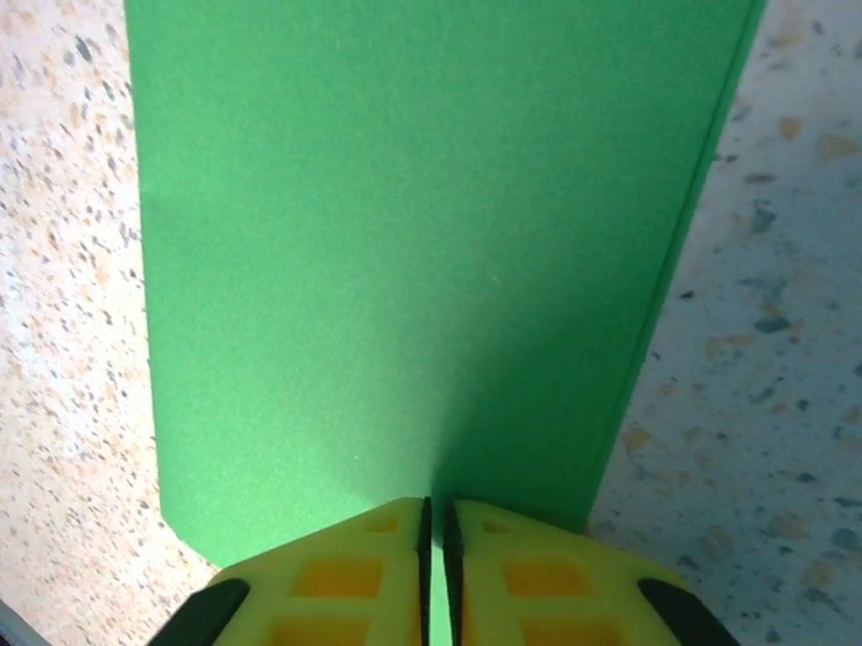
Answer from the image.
Q1. Report fingertip-to-green paper at pixel <406, 242> range.
1: 5.0 centimeters 2: 10.9 centimeters
A1. 1

